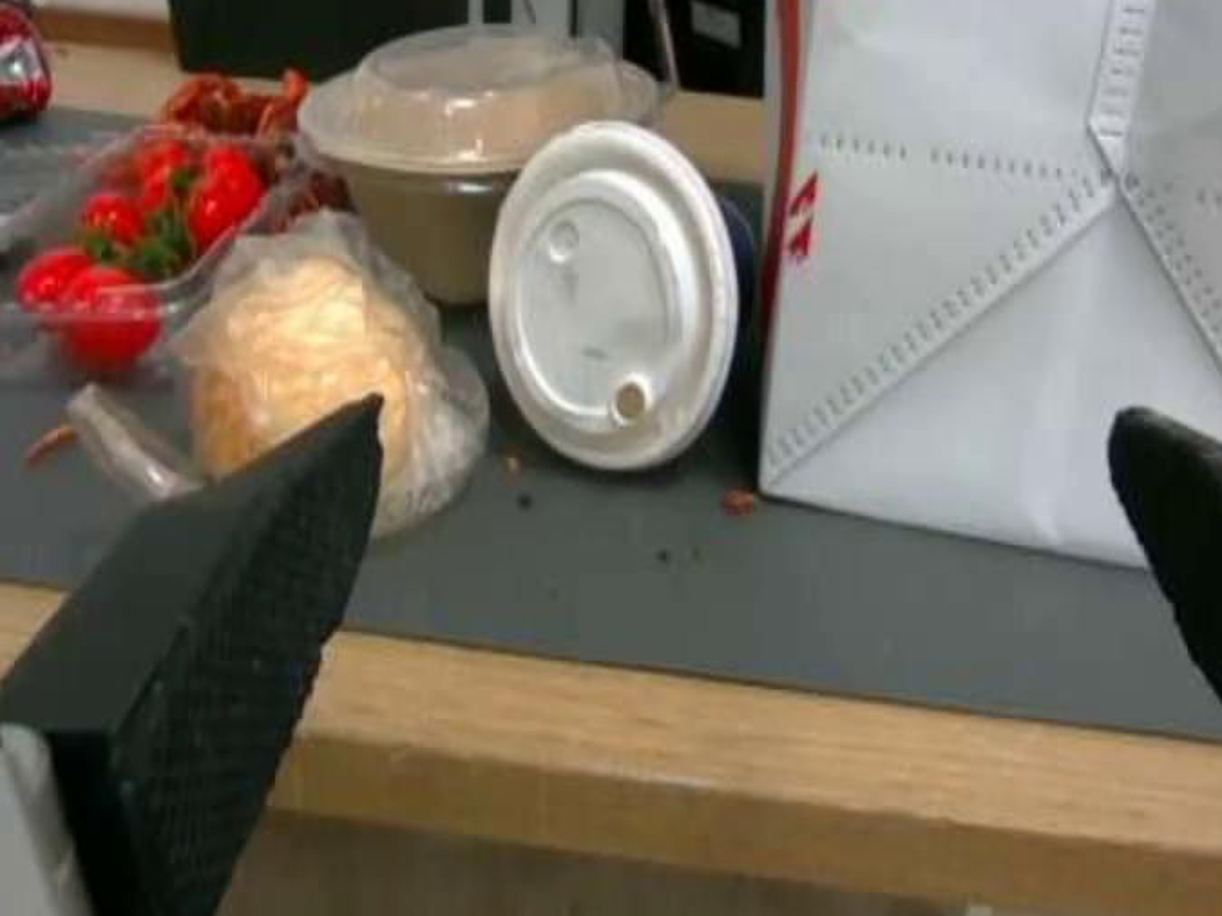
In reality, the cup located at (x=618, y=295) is 9 cm wide.
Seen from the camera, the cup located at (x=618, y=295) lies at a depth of 30 cm.
